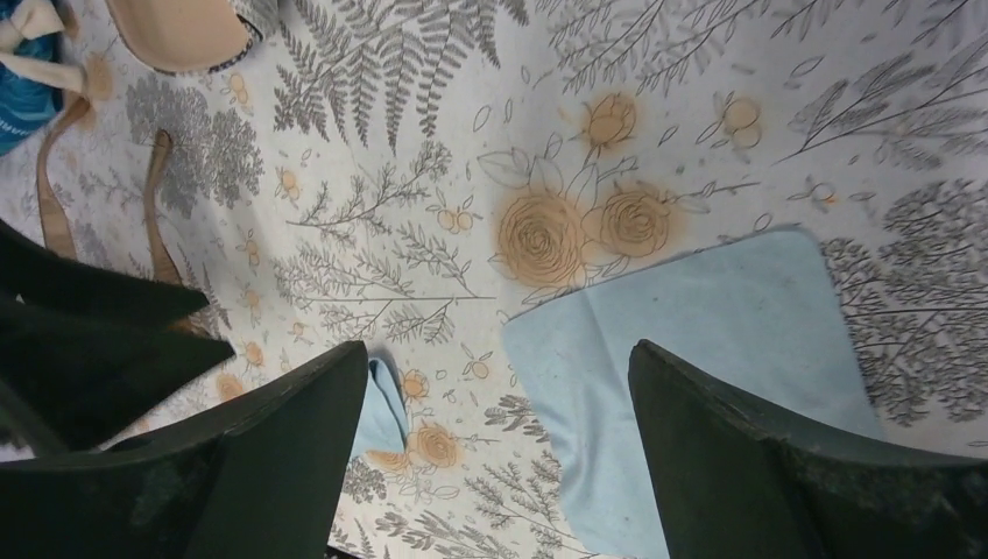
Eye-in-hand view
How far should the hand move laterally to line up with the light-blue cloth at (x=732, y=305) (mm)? right: 87
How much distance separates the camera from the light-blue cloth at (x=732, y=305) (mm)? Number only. 187
